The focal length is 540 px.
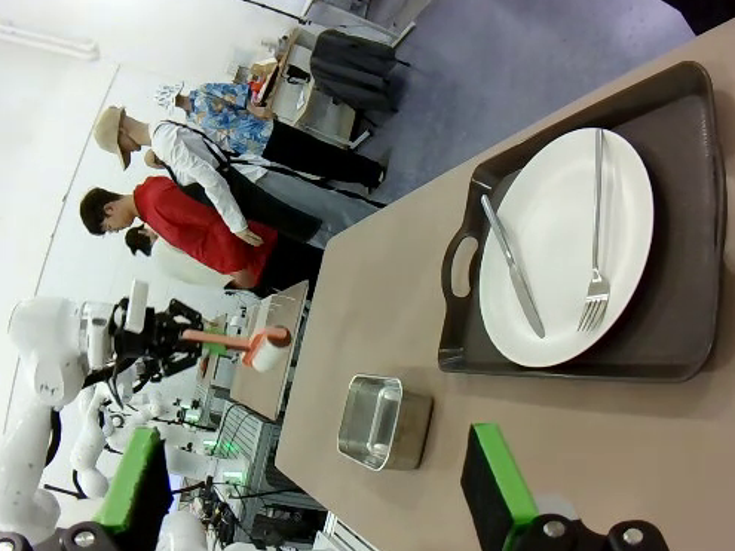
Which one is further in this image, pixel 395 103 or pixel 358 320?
pixel 395 103

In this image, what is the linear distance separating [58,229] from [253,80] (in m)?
2.042

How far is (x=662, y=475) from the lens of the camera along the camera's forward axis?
0.363 m

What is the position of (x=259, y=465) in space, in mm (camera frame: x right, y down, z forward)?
(-436, 775, 2078)

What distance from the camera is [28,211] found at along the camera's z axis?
150.96 inches

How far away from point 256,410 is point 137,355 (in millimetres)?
1655

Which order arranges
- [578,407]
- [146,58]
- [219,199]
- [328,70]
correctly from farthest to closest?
1. [146,58]
2. [328,70]
3. [219,199]
4. [578,407]

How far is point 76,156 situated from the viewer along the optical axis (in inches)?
158.96

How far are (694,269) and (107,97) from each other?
4.833m

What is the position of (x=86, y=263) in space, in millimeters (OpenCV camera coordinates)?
(-2309, -114, 4043)

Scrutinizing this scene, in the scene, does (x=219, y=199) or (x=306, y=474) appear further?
(x=219, y=199)

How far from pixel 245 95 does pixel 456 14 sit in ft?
5.774

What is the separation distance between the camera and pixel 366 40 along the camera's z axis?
381.3 cm

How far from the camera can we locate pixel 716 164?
386 millimetres

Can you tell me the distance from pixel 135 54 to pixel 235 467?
3728 millimetres

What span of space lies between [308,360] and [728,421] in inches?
39.65

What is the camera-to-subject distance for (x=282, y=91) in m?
4.419

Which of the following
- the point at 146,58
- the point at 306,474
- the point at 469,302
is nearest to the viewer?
the point at 469,302

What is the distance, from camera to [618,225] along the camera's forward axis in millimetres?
470

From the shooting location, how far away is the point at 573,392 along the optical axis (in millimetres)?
487

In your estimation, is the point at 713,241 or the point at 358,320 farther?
the point at 358,320

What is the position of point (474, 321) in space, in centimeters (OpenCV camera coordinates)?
(13.6, 5.7, 67.3)

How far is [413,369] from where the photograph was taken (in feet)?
2.588
